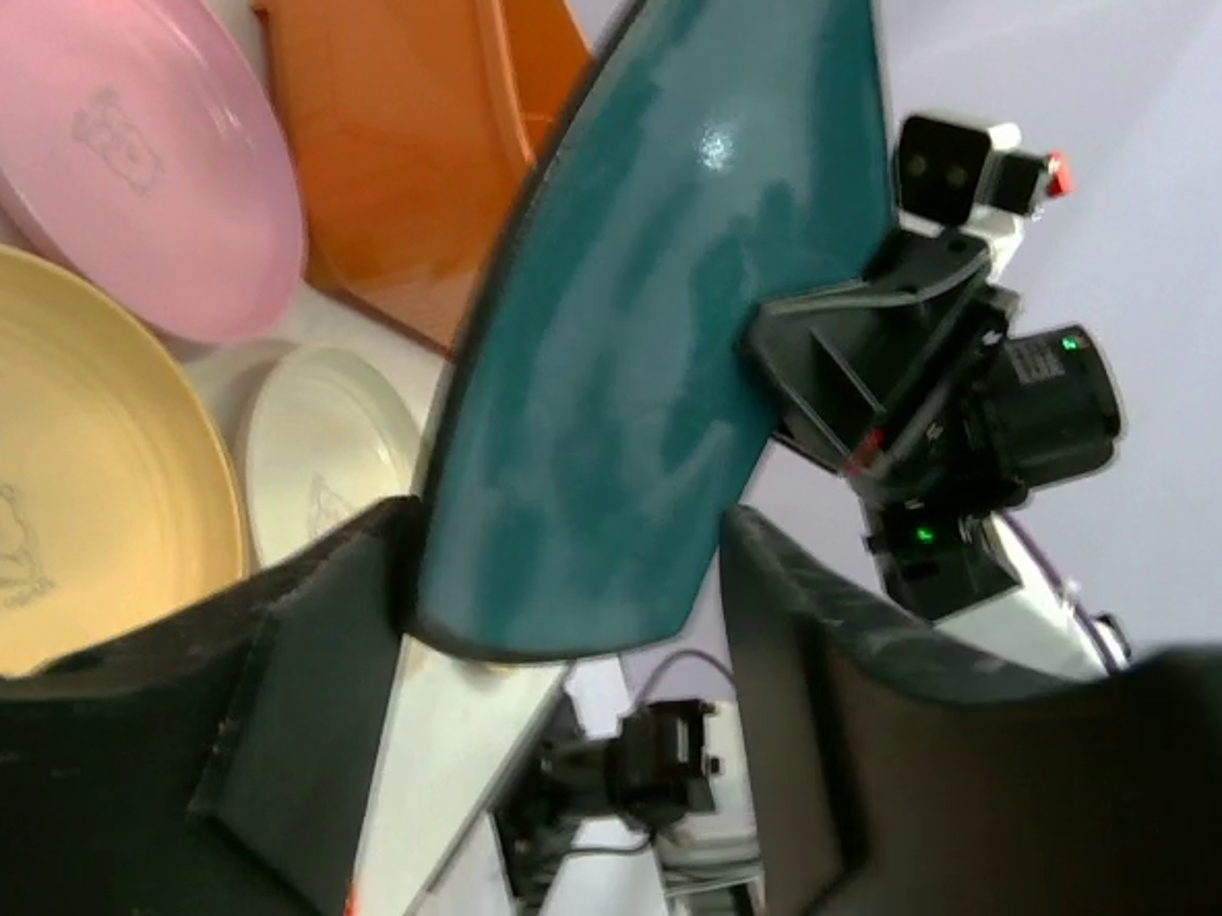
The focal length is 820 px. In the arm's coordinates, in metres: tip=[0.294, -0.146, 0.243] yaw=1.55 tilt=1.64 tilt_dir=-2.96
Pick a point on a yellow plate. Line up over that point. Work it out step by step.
Yellow plate: at (94, 493)
Spot straight below the gripper: (484, 539)
Offset right in the picture ≈ 0.037 m, ignoring height (the point only appears left of the landing spot because of the viewpoint)
Offset up in the picture ≈ 0.123 m
Picture right, in the arm's axes = (cos(yaw), sin(yaw)) = (cos(1.55), sin(1.55)) = (0.021, 1.000)
Picture up, in the arm's axes = (-sin(yaw), cos(yaw)) = (-1.000, 0.021)
Move = offset right × picture right + offset up × picture up = 0.037 × (0.021, 1.000) + 0.123 × (-1.000, 0.021) = (-0.122, 0.040) m
Goal = tip + move = (0.294, -0.146) + (-0.122, 0.040) = (0.172, -0.106) m
Distance to move = √((-0.122)² + 0.040²) = 0.128 m
Lined up before the move (within 0.02 m)? 0.128 ≥ 0.02, so no
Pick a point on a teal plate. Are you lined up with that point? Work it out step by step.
Teal plate: at (714, 180)
Spot straight below the gripper: (484, 539)
Offset right in the picture ≈ -0.019 m, ignoring height (the point only appears right of the landing spot because of the viewpoint)
Offset up in the picture ≈ 0.081 m
Picture right, in the arm's axes = (cos(yaw), sin(yaw)) = (cos(1.55), sin(1.55)) = (0.021, 1.000)
Picture up, in the arm's axes = (-sin(yaw), cos(yaw)) = (-1.000, 0.021)
Move = offset right × picture right + offset up × picture up = -0.019 × (0.021, 1.000) + 0.081 × (-1.000, 0.021) = (-0.081, -0.017) m
Goal = tip + move = (0.294, -0.146) + (-0.081, -0.017) = (0.213, -0.163) m
Distance to move = √((-0.081)² + (-0.017)²) = 0.083 m
Lined up (within 0.02 m)? 0.083 ≥ 0.02, so no
